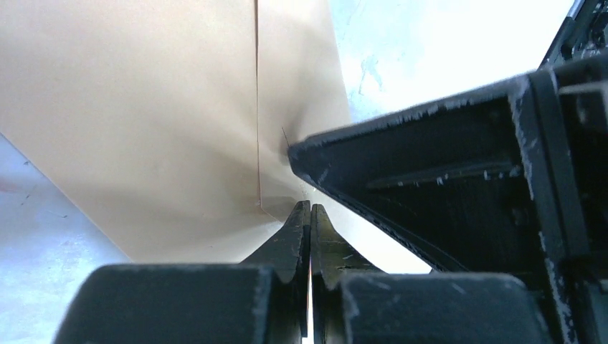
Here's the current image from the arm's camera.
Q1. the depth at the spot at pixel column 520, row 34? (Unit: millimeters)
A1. The spot at pixel column 520, row 34 sits about 226 millimeters away.

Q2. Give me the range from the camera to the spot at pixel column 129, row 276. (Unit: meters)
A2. Depth: 0.033 meters.

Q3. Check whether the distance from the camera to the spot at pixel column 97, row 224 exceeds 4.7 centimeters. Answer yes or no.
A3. yes

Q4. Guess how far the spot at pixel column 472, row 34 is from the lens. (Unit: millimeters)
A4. Depth: 188 millimeters.

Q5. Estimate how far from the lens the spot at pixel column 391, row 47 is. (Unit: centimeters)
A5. Estimated at 15.0 centimeters.

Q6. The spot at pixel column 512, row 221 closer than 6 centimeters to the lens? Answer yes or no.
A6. no

